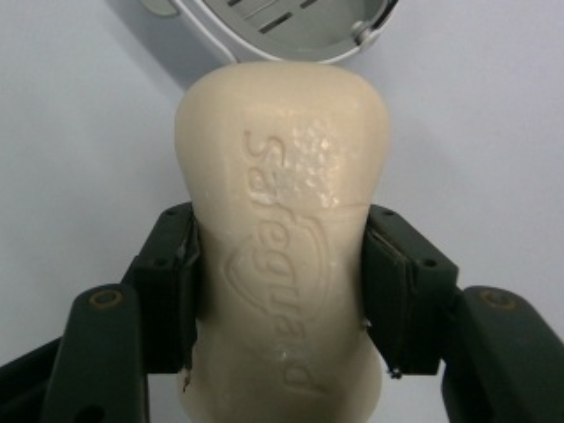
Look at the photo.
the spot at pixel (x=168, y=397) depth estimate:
16.8 centimetres
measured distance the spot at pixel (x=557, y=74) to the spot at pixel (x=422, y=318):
20.4 centimetres
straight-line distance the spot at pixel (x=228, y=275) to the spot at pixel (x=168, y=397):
12.0 centimetres
